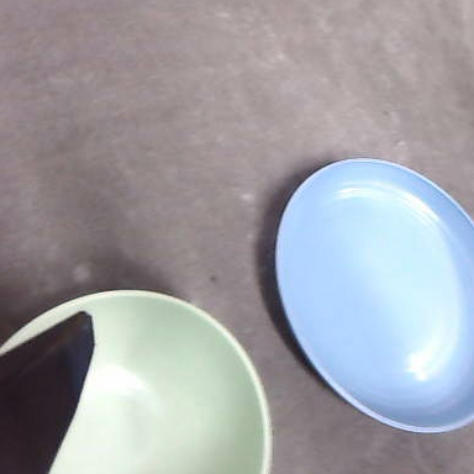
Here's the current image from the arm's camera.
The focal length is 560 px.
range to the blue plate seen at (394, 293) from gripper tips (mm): 305
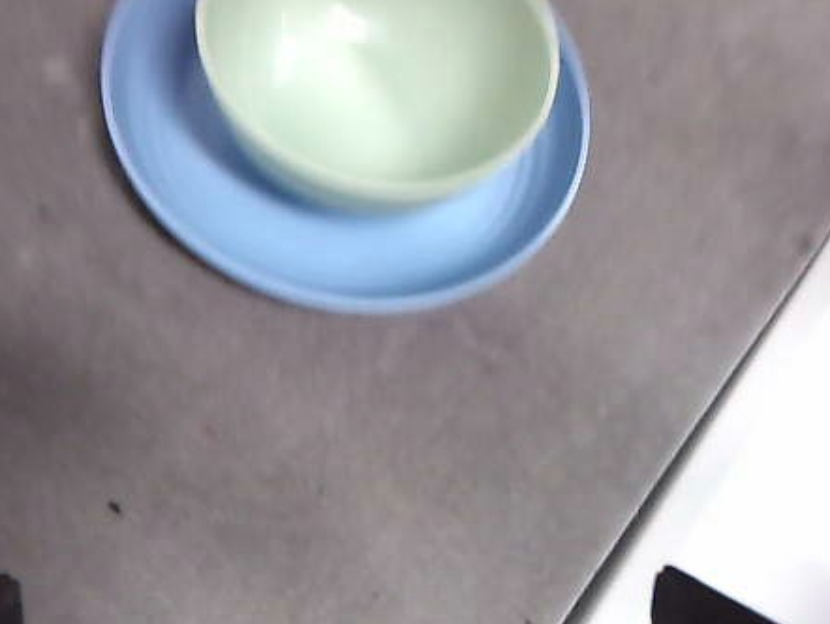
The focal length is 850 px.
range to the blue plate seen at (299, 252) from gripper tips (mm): 235
